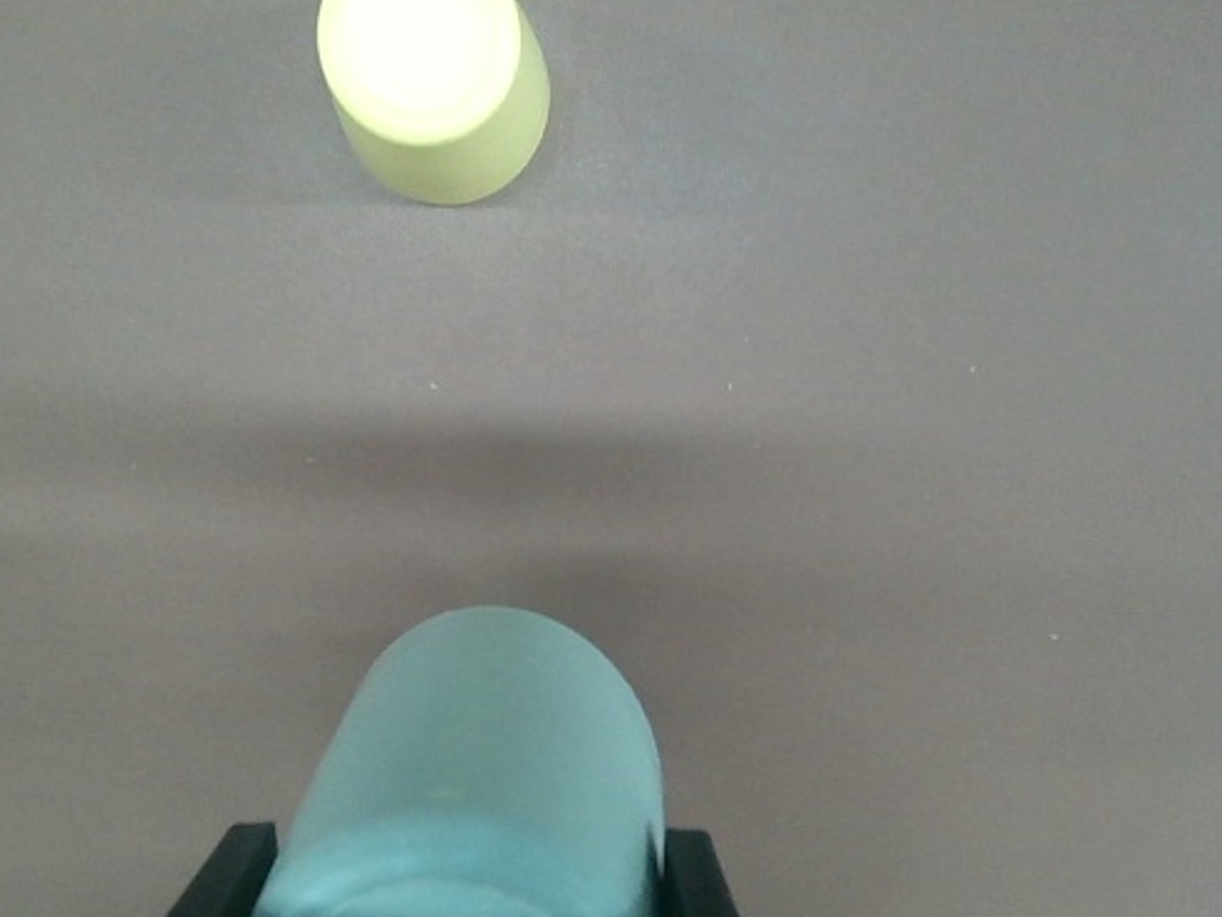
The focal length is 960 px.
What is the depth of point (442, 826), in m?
0.13
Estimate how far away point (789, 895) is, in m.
0.42
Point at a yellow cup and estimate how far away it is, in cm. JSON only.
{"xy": [430, 60], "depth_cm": 26.5}
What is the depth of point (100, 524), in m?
0.38
